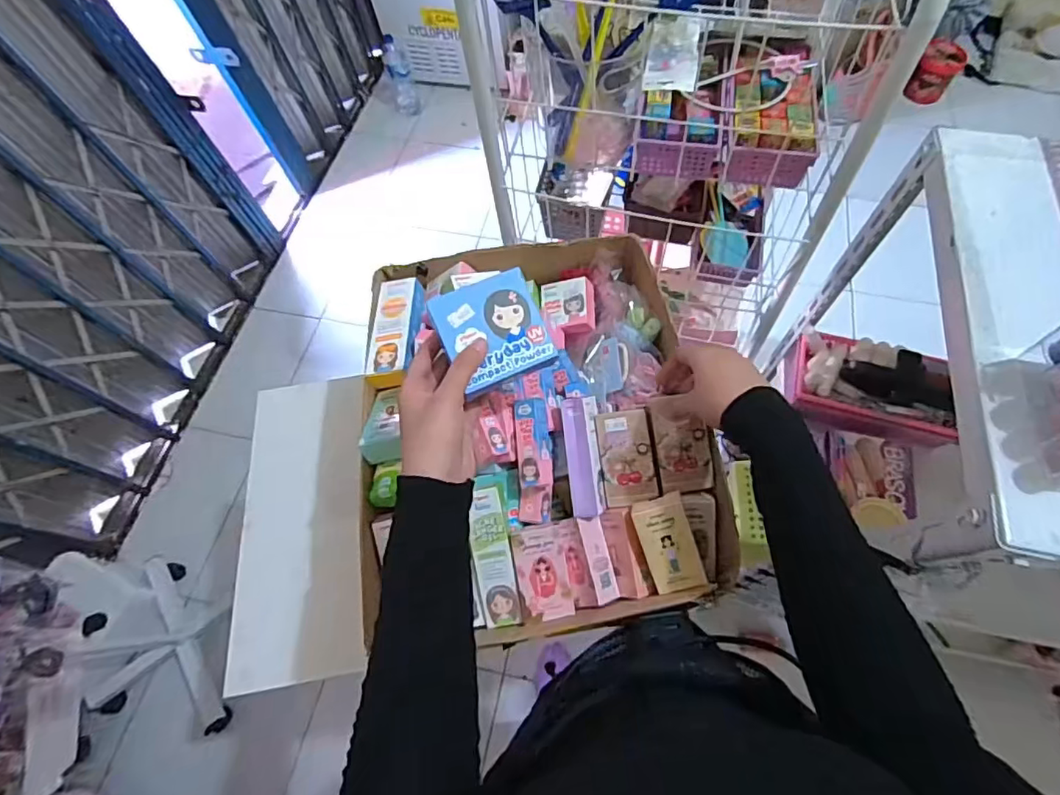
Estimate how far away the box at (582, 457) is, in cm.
54.8
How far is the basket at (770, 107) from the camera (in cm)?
79.2
